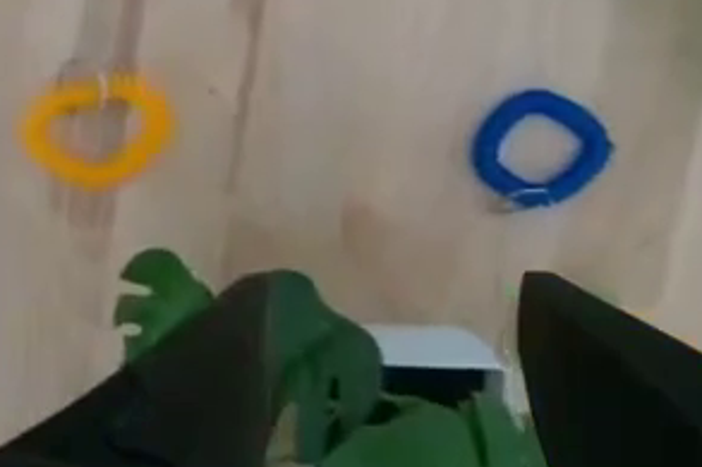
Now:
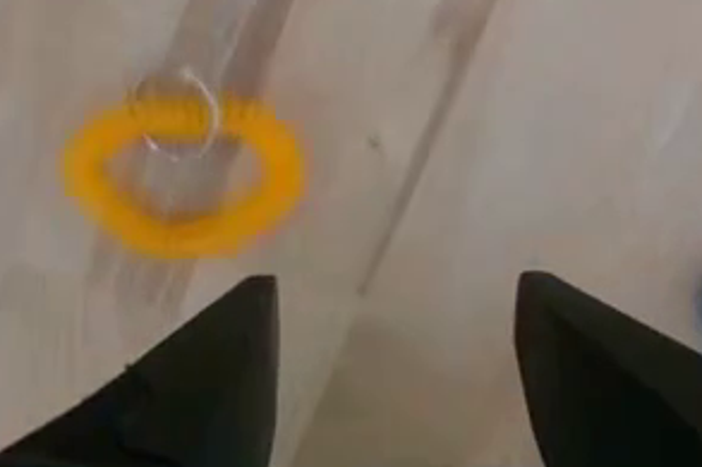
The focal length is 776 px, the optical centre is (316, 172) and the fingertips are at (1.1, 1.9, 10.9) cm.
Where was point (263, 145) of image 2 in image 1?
[143, 103]
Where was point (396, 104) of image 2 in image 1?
[219, 63]
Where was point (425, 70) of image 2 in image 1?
[233, 37]
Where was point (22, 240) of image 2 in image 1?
[6, 192]
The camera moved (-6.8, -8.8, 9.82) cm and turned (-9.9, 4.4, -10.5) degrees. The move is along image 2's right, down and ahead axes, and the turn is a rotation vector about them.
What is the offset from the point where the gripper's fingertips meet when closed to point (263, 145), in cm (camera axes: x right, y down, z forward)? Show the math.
Match in image 1: (143, 103)
Lens distortion: small
Without the rotation = (143, 103) rotated by (9.9, -4.4, 10.5) degrees = (101, -76)
Parallax in y = -76 - 145 = -221 px
Pixels from centre = -76 - 172 = -248 px
Depth = (focal length · move down - pixels from centre · move ahead) / parallax = (776 · (-8.8) - (-248) · 9.82) / (-221) = (-6828.8 - (-2435.36)) / (-221) = -4393.44 / (-221) = 19.9 cm
Right of the camera = (x - centre x) · depth / focal length = (263 - 316) · 19.9 / 776 = -1.4 cm
Down from the camera = (y - centre y) · depth / focal length = (145 - 172) · 19.9 / 776 = -0.7 cm
Offset = (right, down, depth) - fingertips = (-1.4, -0.7, 19.9) - (1.1, 1.9, 10.9) = (-2.5, -2.6, 9.0) cm
Is that point where the fingertips would close? no
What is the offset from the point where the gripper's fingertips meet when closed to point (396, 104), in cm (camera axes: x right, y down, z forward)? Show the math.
Match in image 1: (219, 63)
Lens distortion: small
Without the rotation = (219, 63) rotated by (9.9, -4.4, 10.5) degrees = (188, -103)
Parallax in x = 188 - 396 = -208 px
Pixels from centre = 188 - 316 = -128 px
Depth = (focal length · move right - pixels from centre · move ahead) / parallax = (776 · (-6.8) - (-128) · 9.82) / (-208) = (-5276.8 - (-1256.96)) / (-208) = -4019.84 / (-208) = 19.3 cm
Right of the camera = (x - centre x) · depth / focal length = (396 - 316) · 19.3 / 776 = 2.0 cm
Down from the camera = (y - centre y) · depth / focal length = (104 - 172) · 19.3 / 776 = -1.7 cm
Offset = (right, down, depth) - fingertips = (2.0, -1.7, 19.3) - (1.1, 1.9, 10.9) = (0.9, -3.6, 8.4) cm
Is that point where the fingertips would close? no
